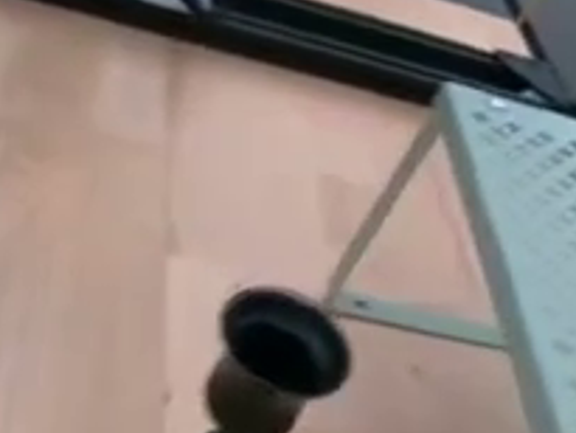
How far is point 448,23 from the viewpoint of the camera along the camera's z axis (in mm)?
781

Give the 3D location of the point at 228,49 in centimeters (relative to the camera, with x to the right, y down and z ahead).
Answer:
(-4.1, -11.1, 62.6)

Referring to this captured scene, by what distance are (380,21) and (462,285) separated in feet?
0.85

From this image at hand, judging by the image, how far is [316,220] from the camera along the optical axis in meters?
0.52

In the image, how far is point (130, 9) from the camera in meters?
0.60

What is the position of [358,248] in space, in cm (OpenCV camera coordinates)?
(3.5, 1.7, 45.5)

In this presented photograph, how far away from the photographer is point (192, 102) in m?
0.57

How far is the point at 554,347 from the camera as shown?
0.29 meters

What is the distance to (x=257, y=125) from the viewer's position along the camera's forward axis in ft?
1.89

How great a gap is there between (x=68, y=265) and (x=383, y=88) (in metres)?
0.31

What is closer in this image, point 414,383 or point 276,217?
point 414,383

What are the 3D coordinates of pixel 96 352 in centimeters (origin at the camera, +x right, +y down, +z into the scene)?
(-8.5, 6.1, 39.5)

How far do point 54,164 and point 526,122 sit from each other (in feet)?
0.79

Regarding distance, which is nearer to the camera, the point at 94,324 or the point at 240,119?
the point at 94,324

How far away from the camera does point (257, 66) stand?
0.63 meters

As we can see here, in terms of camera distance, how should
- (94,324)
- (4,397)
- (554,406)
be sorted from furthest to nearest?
(94,324)
(4,397)
(554,406)

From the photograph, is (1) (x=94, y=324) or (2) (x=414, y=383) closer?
(1) (x=94, y=324)

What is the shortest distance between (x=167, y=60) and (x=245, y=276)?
19.0 centimetres

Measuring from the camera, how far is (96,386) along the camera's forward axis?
1.251 feet

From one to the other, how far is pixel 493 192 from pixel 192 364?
158mm

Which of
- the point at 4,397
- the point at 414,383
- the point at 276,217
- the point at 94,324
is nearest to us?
the point at 4,397

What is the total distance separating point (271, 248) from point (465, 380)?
0.407 feet

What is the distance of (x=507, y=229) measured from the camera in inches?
12.90
